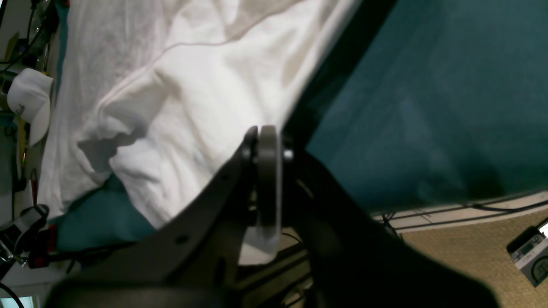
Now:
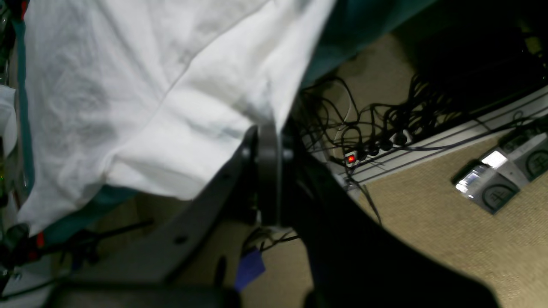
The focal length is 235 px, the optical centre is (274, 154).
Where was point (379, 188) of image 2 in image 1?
[419, 240]
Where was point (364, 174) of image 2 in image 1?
[403, 222]
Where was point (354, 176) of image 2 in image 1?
[392, 221]
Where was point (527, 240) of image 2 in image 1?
out of view
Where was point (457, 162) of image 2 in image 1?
[516, 228]
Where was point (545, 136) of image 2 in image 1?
out of view
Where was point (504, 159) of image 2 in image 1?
out of view
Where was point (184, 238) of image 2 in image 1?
on the gripper
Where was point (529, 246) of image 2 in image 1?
out of view
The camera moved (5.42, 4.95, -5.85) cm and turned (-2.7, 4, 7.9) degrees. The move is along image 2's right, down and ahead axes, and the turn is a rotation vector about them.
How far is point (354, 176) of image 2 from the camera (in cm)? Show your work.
In image 1: (392, 221)
Lens distortion: small
With the camera's turn undone = (392, 221) rotated by (2.7, -4, -7.9) degrees = (378, 192)
Parallax in x = 378 − 354 = 24 px
Pixels from centre = 378 − 274 = 104 px
Depth = (focal length × move right − pixels from centre × move ahead) / parallax = (235 × 5.42 − 104 × (-5.85)) / 24 = (1273.7 − (-608.4)) / 24 = 1882.1 / 24 = 78.4 cm
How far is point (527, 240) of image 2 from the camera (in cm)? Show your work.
In image 1: out of view, so can't triangulate
Depth ≈ 58.8 cm
